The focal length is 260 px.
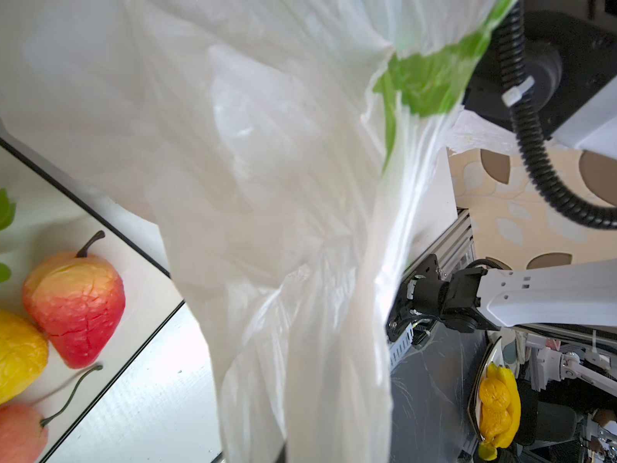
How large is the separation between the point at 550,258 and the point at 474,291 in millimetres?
369

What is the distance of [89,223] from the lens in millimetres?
209

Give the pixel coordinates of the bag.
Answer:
(278, 201)

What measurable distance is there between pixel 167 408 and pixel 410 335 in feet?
1.32

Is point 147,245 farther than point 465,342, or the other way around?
point 465,342

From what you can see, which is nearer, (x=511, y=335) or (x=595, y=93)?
(x=595, y=93)

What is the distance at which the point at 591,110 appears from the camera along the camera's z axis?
128 mm

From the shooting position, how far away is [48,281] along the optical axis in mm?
163

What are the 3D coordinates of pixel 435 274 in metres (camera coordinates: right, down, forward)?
(0.266, 0.084, 0.519)

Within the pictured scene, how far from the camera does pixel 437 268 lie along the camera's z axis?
20.79 inches

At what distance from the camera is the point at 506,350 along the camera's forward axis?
69.4cm

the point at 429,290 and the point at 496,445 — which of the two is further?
the point at 496,445

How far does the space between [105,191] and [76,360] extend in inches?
4.51

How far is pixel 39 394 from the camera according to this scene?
0.20 m

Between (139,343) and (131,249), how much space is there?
75mm

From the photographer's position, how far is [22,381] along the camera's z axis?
16.3cm

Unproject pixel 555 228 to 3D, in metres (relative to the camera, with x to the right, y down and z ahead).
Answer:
(0.545, -0.007, 0.524)

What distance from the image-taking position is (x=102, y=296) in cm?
17.8
